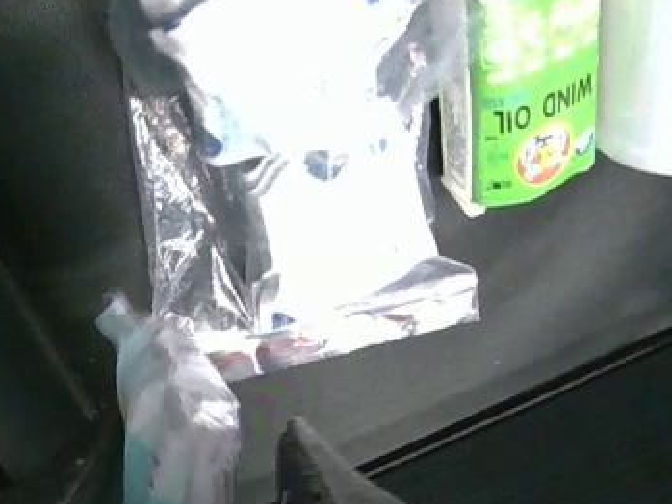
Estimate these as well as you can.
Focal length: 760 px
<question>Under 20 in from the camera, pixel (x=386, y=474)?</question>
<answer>Yes</answer>
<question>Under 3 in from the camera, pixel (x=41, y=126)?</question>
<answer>No</answer>
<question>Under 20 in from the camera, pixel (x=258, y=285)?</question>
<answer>Yes</answer>
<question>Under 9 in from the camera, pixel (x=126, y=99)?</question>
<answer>Yes</answer>
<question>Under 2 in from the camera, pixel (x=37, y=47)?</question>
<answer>No</answer>
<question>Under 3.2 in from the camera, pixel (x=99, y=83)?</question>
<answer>No</answer>
